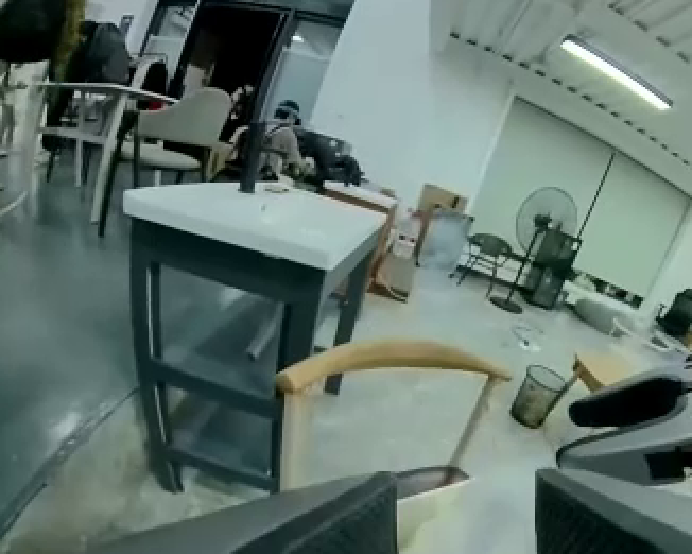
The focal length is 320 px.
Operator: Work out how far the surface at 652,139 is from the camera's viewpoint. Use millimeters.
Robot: Roughly 3204 millimeters.
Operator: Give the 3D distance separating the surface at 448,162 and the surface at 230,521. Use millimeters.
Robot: Around 4524 millimeters.
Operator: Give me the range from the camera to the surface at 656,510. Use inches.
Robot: Estimated at 1.6 inches.
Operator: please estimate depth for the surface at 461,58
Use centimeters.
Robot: Depth: 369.8 centimeters.
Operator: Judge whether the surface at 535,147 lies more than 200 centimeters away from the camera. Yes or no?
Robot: yes
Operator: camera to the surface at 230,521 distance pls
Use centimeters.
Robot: It's 7.4 centimeters away.
